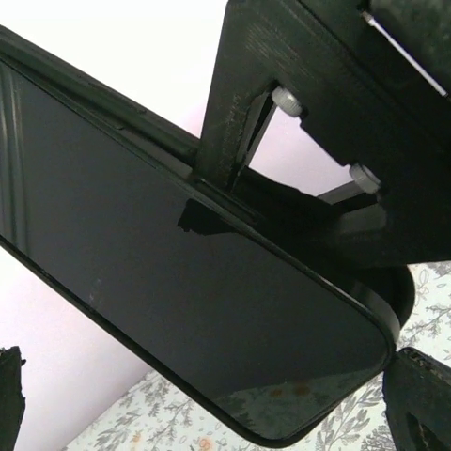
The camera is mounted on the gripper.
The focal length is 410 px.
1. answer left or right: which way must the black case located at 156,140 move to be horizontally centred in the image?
right
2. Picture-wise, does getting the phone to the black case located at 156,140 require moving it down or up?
up
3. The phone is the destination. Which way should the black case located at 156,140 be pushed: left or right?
right
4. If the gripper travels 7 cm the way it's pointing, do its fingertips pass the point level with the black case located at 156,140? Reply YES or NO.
YES
